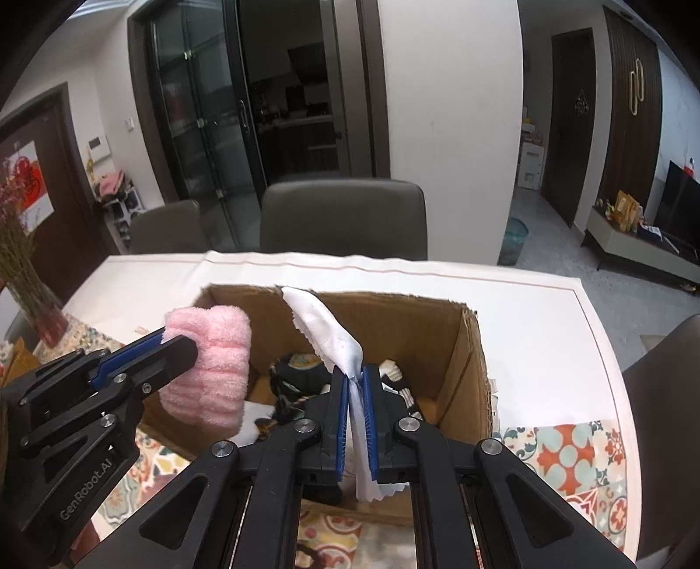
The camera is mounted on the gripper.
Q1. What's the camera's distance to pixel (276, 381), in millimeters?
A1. approx. 245 millimeters

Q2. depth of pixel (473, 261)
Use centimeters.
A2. approx. 137.3 centimeters

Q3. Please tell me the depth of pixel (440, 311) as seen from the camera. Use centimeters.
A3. approx. 19.3 centimeters

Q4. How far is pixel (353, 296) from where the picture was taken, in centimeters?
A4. approx. 20.5 centimeters

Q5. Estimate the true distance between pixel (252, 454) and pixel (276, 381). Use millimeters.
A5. approx. 185 millimeters

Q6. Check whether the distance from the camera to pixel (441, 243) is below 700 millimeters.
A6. no

